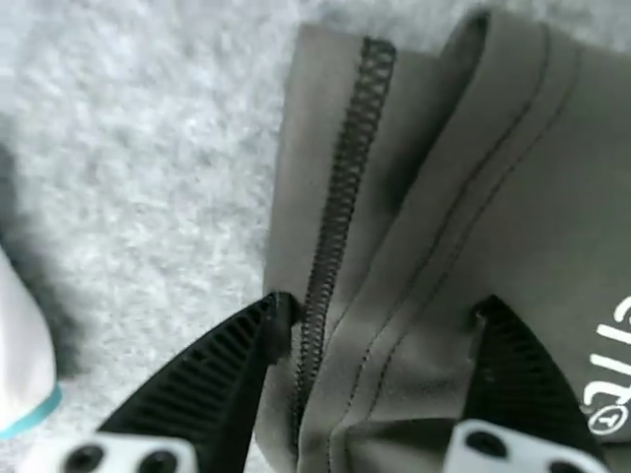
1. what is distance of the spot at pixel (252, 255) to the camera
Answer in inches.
4.2
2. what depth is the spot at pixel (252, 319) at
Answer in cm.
11.0
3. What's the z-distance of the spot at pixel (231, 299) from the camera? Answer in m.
0.114
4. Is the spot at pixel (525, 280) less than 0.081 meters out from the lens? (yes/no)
no
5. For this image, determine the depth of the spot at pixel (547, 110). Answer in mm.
88
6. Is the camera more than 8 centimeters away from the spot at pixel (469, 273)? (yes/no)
yes
